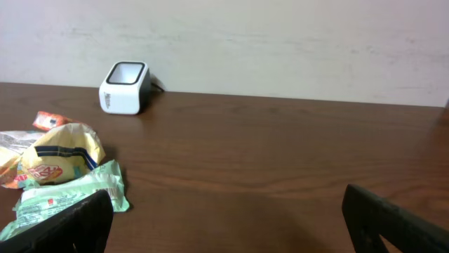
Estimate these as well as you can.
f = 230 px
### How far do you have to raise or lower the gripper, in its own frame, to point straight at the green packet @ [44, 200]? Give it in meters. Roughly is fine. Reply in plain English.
For the arm to point straight at the green packet @ [44, 200], its up/down shift in the gripper frame is 0.11 meters down.

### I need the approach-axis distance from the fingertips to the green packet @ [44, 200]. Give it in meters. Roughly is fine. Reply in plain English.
In the gripper's forward direction, the gap from the tips to the green packet measures 0.12 meters.

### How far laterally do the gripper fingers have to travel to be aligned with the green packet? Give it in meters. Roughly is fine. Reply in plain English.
In the left-right direction, the green packet is displaced from the claw by 0.20 meters to the left.

